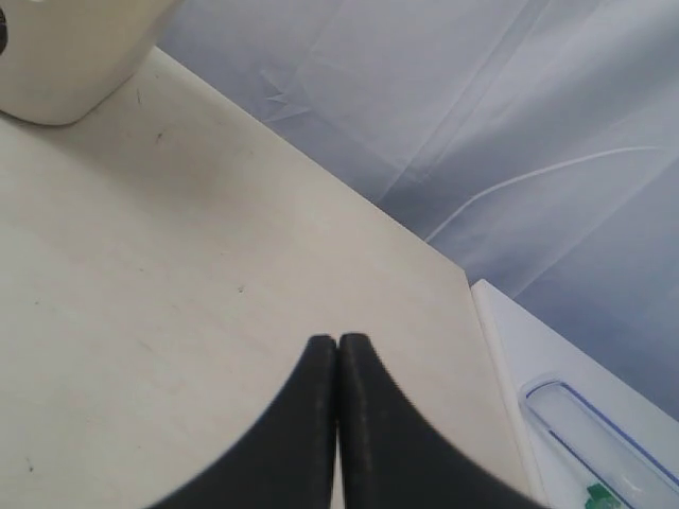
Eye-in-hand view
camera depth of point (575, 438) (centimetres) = 59
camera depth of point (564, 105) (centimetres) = 76
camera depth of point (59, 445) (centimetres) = 26
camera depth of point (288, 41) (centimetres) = 75
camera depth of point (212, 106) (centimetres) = 62
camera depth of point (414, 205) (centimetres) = 87
